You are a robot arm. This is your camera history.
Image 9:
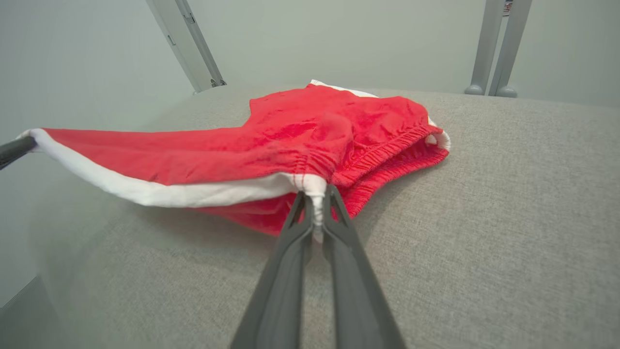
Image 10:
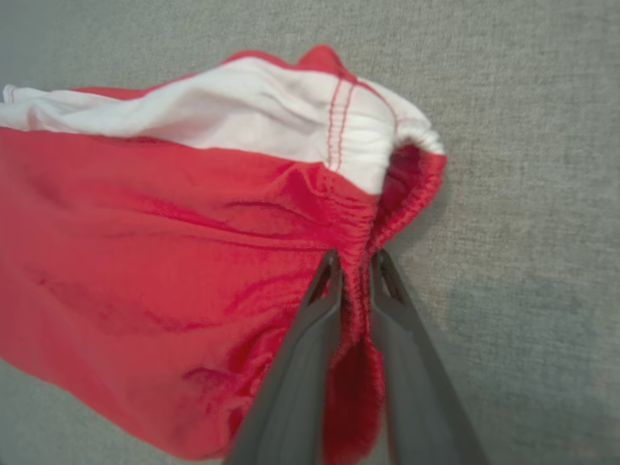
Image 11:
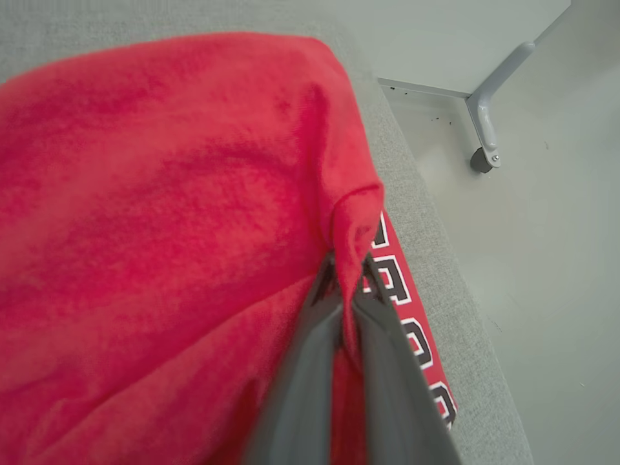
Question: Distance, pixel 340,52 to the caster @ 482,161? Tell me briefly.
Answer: ~589 mm

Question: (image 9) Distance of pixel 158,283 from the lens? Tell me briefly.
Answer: Approximately 212 mm.

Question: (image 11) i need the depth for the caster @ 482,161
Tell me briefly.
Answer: Around 705 mm.

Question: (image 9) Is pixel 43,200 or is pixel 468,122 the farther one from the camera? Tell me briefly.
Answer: Pixel 43,200 is the more distant one.

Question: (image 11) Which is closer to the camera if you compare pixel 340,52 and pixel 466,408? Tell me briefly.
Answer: Pixel 466,408 is in front.

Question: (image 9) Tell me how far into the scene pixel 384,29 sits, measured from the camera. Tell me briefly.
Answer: Roughly 600 mm.

